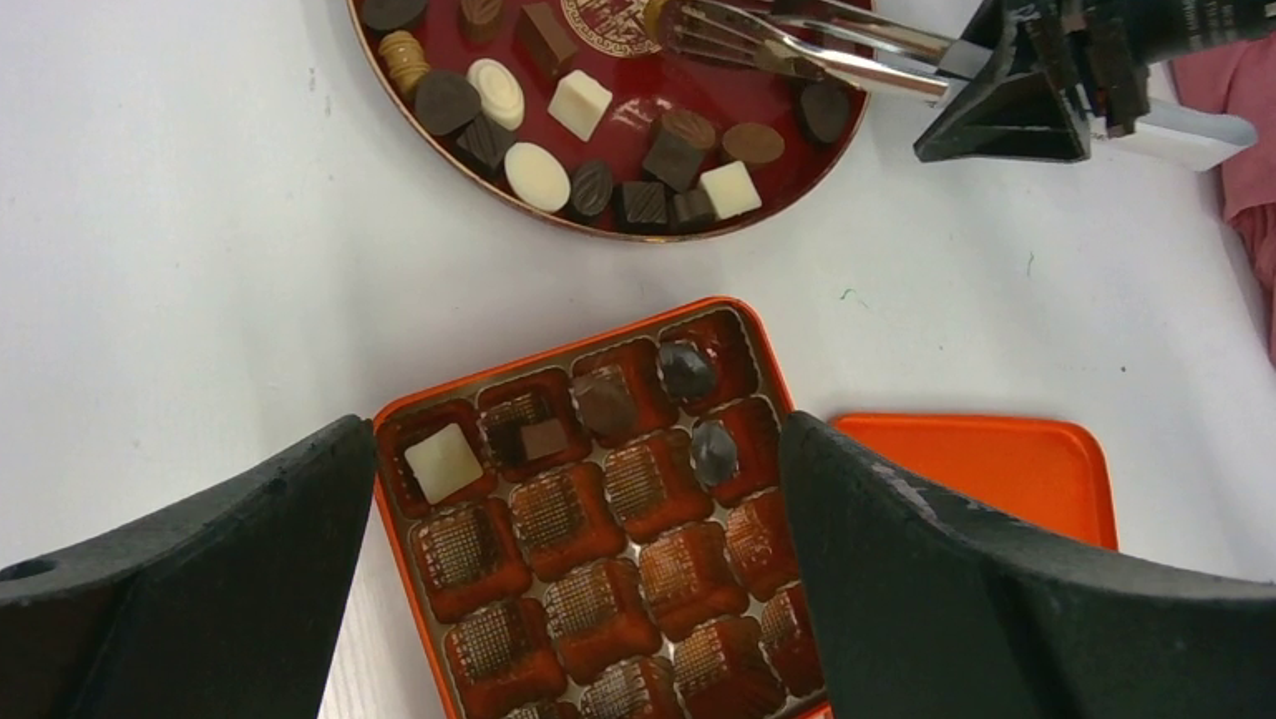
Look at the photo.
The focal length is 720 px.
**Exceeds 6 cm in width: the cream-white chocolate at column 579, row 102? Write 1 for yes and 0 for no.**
0

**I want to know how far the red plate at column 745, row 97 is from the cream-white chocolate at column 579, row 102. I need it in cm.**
10.8 cm.

